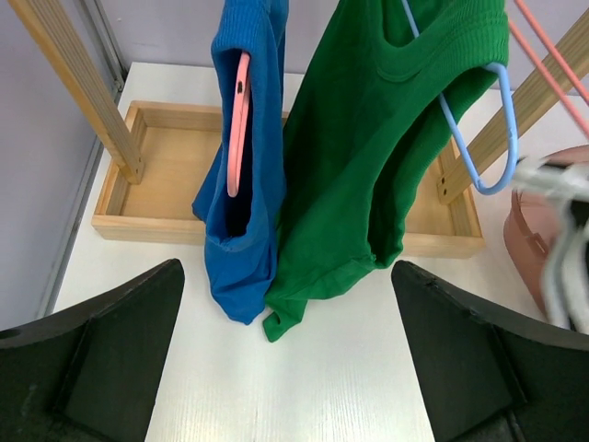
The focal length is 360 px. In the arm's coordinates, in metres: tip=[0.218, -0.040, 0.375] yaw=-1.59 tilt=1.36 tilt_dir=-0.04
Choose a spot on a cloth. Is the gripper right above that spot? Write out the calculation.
Cloth: pixel (373, 92)
Spot straight below the gripper: (269, 369)
Gap right in the image ~ 0.071 m
Gap up in the image ~ 0.187 m
Image right, in the arm's axes = (cos(yaw), sin(yaw)) = (cos(-1.59), sin(-1.59)) = (-0.019, -1.000)
Image up, in the arm's axes = (-sin(yaw), cos(yaw)) = (1.000, -0.019)
Move = gap right * image right + gap up * image up = 0.071 * (-0.019, -1.000) + 0.187 * (1.000, -0.019) = (0.186, -0.075) m
New position = tip + move = (0.218, -0.040) + (0.186, -0.075) = (0.404, -0.115) m
Length of the move = sqrt(0.186**2 + (-0.075)**2) = 0.201 m
Lined up (within 0.02 m)? 0.201 >= 0.02, so no
